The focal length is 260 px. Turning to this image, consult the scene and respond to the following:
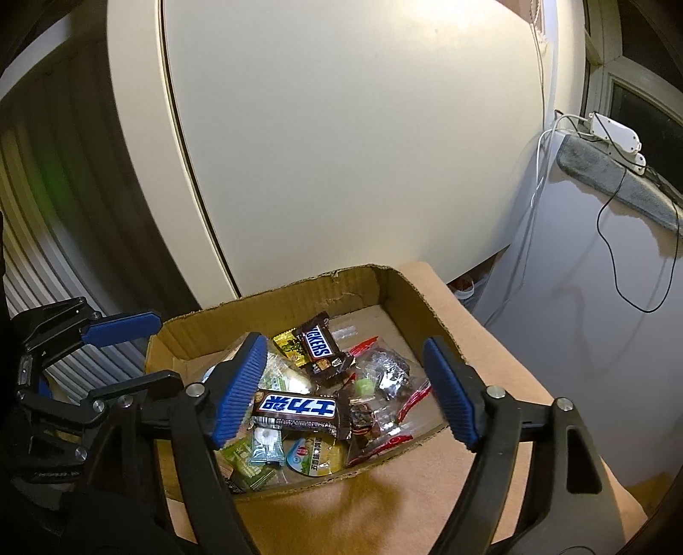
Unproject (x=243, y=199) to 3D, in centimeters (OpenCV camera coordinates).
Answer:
(-8.4, -5.8, 20.4)

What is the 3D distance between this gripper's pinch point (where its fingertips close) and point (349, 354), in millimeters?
100

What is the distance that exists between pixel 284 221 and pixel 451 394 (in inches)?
8.11

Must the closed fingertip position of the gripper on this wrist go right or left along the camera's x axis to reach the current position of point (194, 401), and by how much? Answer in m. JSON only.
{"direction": "left", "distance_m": 0.047}

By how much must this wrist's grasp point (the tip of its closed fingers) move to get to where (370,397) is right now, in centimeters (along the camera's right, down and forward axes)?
(2.0, 6.6, 6.2)

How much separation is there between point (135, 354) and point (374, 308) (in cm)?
45.3

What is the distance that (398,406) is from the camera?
194 millimetres

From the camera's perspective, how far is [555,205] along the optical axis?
1.417 ft

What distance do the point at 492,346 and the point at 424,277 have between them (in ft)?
0.427

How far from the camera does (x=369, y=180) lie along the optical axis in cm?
26.1

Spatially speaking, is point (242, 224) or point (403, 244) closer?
point (242, 224)

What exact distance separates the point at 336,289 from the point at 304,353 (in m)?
0.073

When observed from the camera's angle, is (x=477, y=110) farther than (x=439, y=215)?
No

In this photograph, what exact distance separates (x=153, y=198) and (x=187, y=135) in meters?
0.053

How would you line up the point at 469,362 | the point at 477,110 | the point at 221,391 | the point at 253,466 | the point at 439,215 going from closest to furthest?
the point at 221,391 → the point at 253,466 → the point at 469,362 → the point at 477,110 → the point at 439,215

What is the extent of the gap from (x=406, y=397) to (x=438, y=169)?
266mm

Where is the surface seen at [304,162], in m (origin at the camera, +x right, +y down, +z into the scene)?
(-0.034, -0.093, 0.213)

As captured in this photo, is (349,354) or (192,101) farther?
(349,354)

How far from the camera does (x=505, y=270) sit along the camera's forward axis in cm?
63.7

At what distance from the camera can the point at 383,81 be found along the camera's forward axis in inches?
7.73

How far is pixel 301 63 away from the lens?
155mm

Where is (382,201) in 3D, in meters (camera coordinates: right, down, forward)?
(0.045, -0.076, 0.288)

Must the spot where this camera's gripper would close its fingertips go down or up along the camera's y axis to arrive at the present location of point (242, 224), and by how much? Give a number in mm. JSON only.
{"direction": "up", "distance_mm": 75}

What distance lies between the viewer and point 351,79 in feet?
0.602

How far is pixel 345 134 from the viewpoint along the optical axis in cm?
21.5

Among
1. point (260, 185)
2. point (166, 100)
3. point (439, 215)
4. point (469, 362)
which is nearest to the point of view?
point (166, 100)

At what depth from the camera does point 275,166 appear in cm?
20.2
